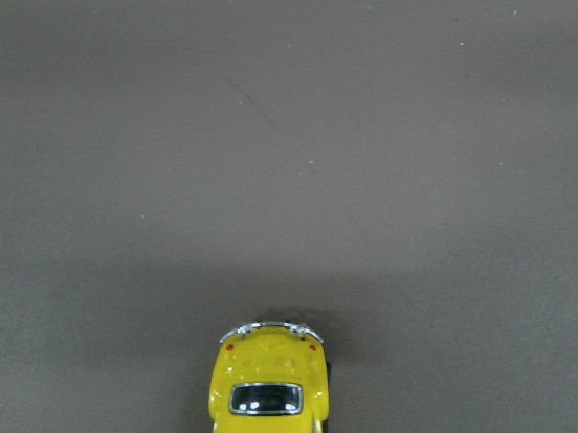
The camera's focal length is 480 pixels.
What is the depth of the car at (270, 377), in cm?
18.9
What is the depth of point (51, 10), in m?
0.224
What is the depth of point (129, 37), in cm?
22.4
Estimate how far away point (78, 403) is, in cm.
20.9
